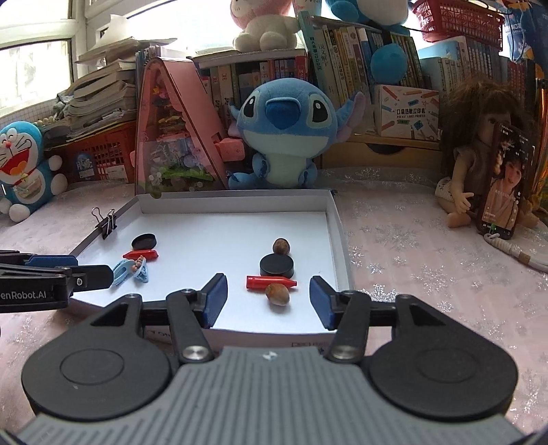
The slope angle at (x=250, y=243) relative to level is 1°.
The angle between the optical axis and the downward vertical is 58°.
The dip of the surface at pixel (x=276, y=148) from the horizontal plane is 74°.
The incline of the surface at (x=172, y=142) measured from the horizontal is 86°.
